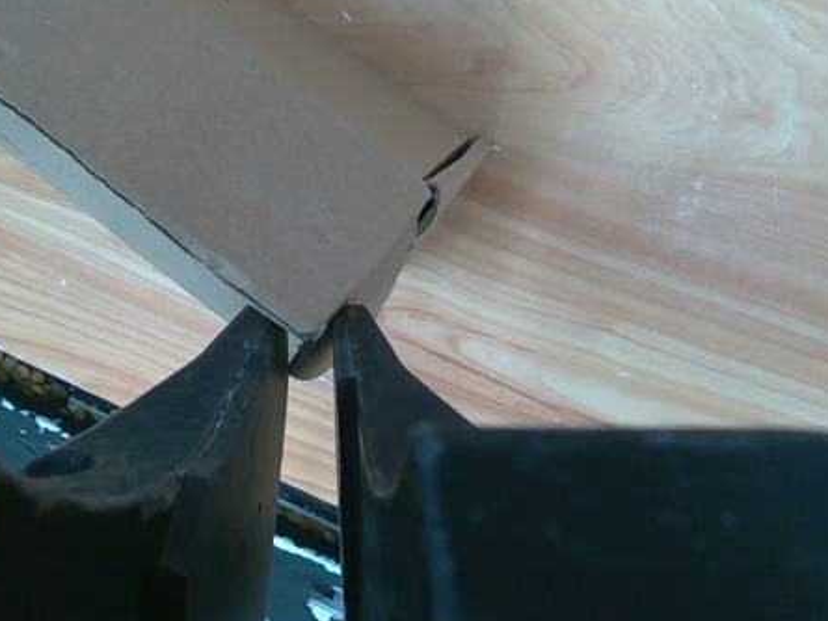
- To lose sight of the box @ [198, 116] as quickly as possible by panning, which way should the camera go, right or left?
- right
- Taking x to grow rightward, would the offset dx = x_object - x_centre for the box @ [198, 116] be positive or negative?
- negative
